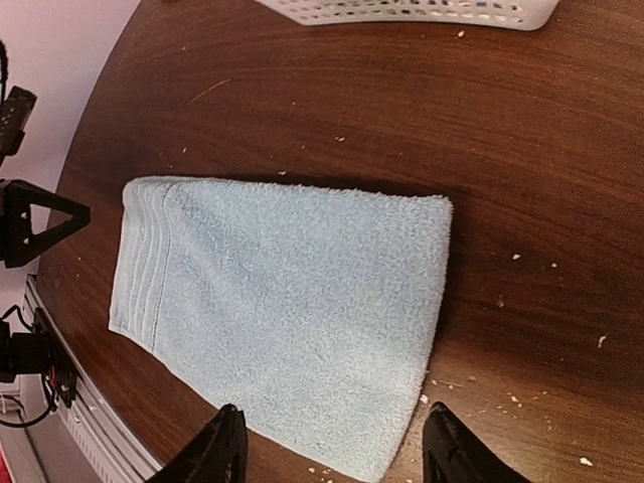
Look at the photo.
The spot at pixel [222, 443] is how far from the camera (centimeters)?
Estimated at 7.5 cm.
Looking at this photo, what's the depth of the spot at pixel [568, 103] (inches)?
Around 6.1 in.
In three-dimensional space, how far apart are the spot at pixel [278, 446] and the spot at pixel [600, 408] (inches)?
Close to 7.9 in.
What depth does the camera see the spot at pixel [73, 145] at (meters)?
Somewhere near 0.452 m.
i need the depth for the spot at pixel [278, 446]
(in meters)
The spot at pixel [278, 446] sits about 0.202 m away.
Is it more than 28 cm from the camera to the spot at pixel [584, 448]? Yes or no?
no
